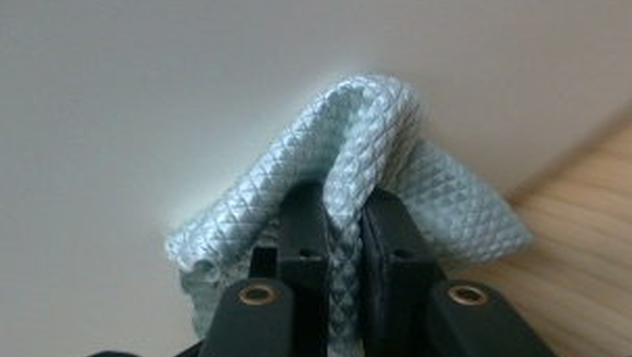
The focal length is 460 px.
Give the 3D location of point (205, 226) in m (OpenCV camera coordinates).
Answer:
(-0.024, 0.010, 0.096)

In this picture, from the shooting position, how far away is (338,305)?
0.292ft

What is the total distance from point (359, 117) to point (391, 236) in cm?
3.2

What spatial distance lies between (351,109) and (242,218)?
1.37 inches

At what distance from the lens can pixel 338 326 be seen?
0.089 m

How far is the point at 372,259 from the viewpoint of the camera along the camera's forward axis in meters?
0.086

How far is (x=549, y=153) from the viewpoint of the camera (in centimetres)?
16.3

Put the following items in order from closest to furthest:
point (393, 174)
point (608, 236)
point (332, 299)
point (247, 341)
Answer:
point (247, 341), point (332, 299), point (393, 174), point (608, 236)

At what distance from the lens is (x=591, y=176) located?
0.532 feet

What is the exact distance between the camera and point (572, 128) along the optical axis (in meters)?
0.161

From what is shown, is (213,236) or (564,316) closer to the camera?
(213,236)

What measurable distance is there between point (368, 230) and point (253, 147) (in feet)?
0.126

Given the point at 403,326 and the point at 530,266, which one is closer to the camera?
the point at 403,326

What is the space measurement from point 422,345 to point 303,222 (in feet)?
0.102

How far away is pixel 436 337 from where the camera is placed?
6.9 cm

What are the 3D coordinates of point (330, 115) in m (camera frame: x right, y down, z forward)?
(0.003, -0.014, 0.104)

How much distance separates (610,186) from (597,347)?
0.056 meters

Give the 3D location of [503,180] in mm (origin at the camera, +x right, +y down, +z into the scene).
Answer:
(66, 1, 163)

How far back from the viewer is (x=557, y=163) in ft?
0.548

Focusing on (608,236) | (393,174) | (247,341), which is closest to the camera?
(247,341)

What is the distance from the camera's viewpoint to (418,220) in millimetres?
120

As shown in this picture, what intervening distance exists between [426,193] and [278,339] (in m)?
0.072

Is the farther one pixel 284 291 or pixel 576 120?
pixel 576 120
